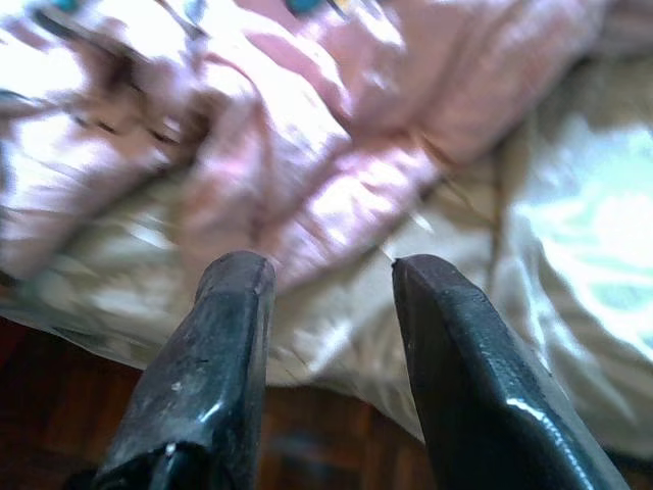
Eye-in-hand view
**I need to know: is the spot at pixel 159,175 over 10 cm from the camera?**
yep

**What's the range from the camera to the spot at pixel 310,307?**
30.7 cm

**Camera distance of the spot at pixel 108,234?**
31.5 cm

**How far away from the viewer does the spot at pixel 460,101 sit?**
28.9 cm

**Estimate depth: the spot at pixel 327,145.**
27.8 cm

